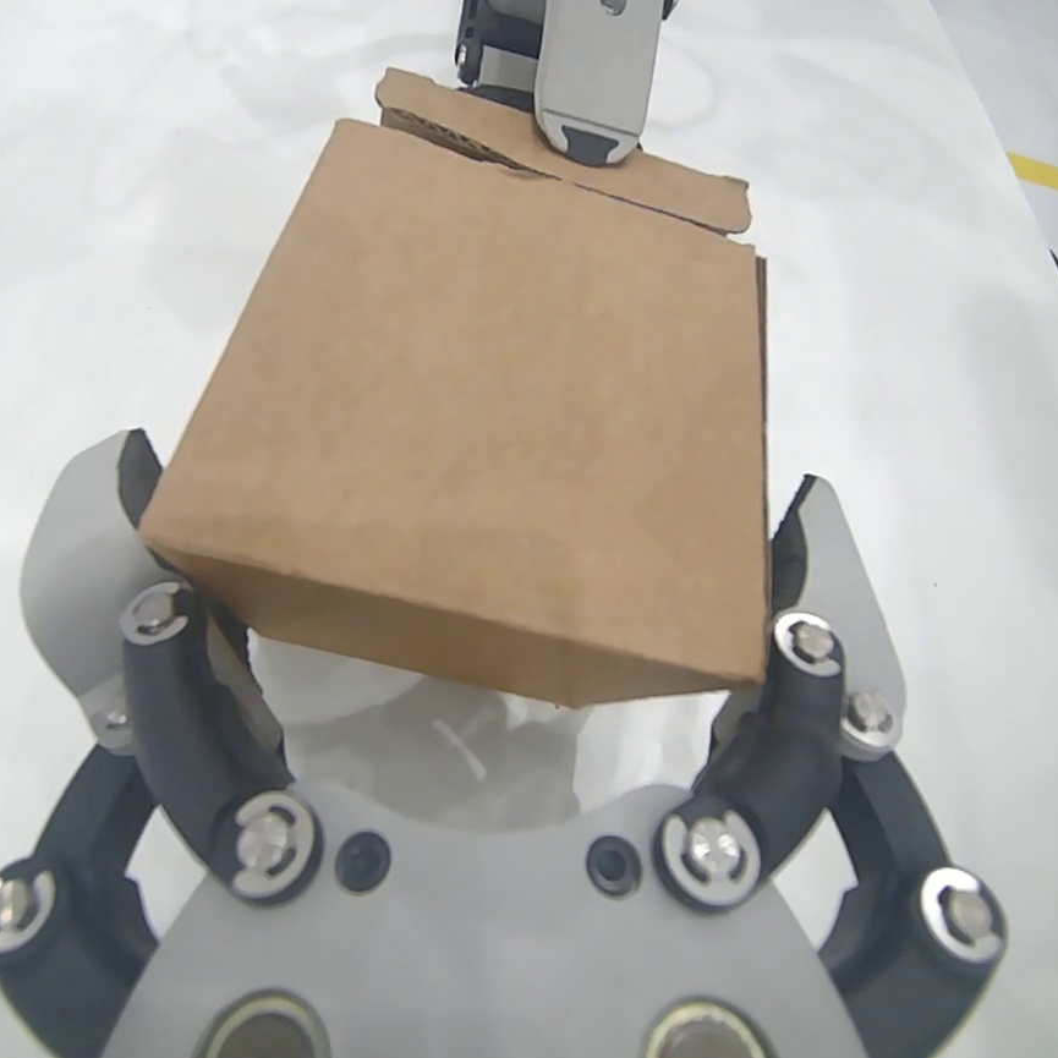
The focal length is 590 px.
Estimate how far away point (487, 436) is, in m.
0.083
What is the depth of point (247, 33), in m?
0.226
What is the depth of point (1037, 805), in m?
0.156
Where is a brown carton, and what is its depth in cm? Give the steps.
Position in the image: (473, 442)
Endpoints: (239, 322), (764, 493)
Apparent size = √((764 − 239)² + (493 − 322)²) = 552 px
Real size ≈ 8.1 cm
Depth = focal length × real size ÷ apparent size = 590 × 8.1 ÷ 552 = 8.7 cm
